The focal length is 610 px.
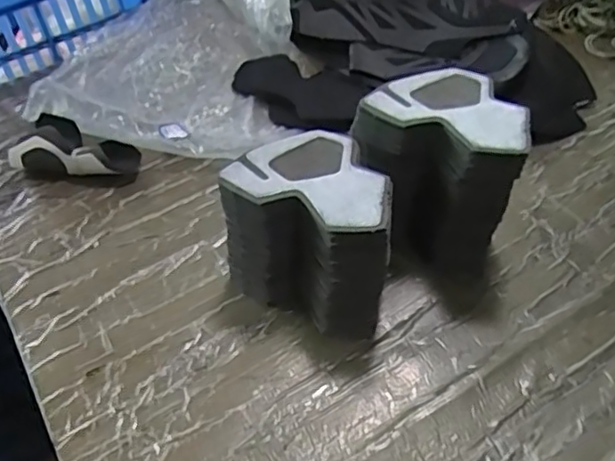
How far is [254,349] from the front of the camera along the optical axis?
1.546ft

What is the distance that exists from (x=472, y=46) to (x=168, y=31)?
36.0 centimetres

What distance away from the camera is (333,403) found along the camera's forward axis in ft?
1.446

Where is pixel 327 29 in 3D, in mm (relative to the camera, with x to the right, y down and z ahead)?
(22, -220, 664)

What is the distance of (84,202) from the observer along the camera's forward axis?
576 millimetres

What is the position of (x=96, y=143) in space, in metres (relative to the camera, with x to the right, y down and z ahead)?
(-0.211, -0.087, 0.608)

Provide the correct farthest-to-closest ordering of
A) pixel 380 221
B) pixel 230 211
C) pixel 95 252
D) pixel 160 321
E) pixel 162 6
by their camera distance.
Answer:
pixel 162 6 > pixel 95 252 > pixel 160 321 > pixel 230 211 > pixel 380 221

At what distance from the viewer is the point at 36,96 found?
611 mm

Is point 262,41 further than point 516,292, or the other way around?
point 262,41

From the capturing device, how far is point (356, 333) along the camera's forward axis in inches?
18.75

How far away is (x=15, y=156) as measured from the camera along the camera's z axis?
58.2 cm

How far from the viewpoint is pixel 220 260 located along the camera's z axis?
1.719 feet

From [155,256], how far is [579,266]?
1.198 feet

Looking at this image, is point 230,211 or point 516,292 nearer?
point 230,211

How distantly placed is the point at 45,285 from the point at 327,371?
0.255 meters

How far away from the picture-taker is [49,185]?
590 mm

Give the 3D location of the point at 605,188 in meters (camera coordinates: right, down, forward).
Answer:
(0.278, -0.039, 0.563)

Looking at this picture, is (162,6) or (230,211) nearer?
(230,211)

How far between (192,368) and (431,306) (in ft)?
0.638

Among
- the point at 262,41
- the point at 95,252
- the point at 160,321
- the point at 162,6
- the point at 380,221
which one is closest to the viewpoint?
the point at 380,221

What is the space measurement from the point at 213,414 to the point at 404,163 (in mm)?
234

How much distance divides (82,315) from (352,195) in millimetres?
247

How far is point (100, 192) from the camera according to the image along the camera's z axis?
1.919 feet
